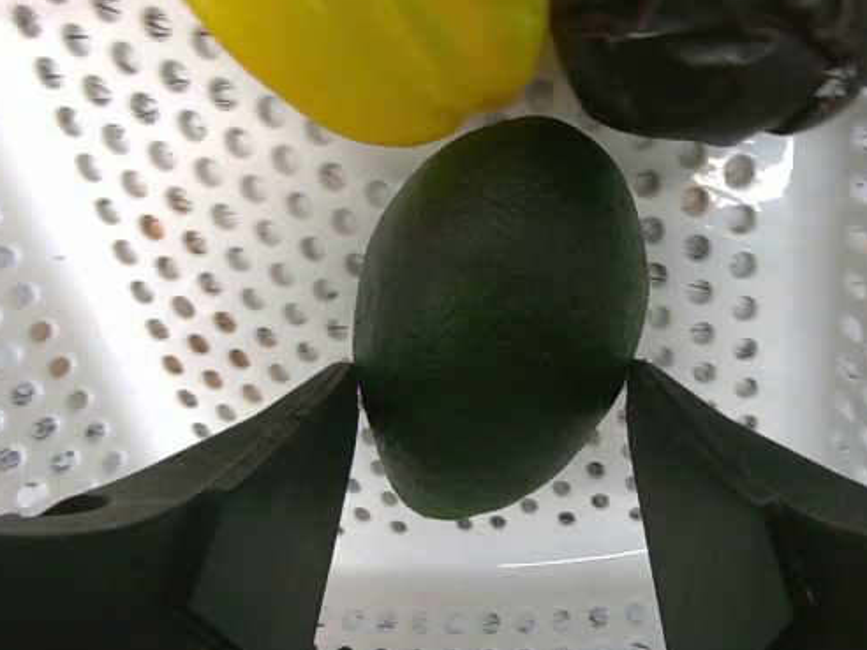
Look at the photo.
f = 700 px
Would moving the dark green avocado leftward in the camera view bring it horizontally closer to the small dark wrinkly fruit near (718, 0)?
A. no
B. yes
A.
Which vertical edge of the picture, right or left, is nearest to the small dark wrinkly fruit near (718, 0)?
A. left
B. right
B.
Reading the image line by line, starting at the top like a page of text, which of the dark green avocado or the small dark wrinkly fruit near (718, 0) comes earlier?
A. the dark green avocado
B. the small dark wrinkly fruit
B.
